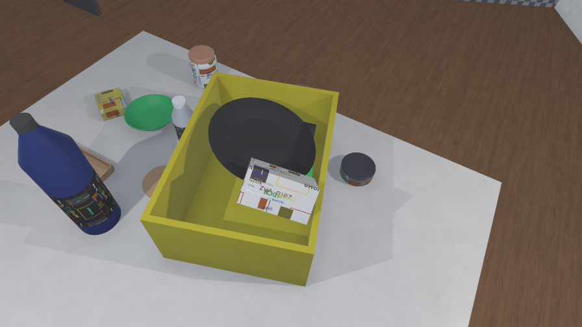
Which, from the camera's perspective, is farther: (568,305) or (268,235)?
(568,305)

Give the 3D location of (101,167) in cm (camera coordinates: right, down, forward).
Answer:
(-46.1, 1.0, 85.3)

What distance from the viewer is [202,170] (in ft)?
2.78

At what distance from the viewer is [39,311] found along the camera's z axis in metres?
0.66

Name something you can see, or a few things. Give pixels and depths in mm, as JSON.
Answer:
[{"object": "box", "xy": [278, 191], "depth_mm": 595}, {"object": "bottle", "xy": [65, 175], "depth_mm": 593}, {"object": "can", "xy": [357, 169], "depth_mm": 849}, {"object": "jar", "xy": [202, 65], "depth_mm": 972}]

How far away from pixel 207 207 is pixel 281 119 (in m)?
0.26

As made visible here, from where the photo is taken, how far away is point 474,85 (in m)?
2.34

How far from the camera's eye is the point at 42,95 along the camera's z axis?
2090mm

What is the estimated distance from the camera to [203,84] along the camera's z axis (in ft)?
3.35

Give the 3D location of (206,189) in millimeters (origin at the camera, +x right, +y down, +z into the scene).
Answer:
(-200, 61, 831)

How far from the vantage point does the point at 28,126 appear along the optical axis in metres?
0.53

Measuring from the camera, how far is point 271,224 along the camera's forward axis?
785mm

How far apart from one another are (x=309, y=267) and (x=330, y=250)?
145mm

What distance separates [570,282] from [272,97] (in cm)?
163.2

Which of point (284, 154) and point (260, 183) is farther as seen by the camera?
point (284, 154)

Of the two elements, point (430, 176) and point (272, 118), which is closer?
point (272, 118)

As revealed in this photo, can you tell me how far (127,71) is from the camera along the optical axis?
1070mm

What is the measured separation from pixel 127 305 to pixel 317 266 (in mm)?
379
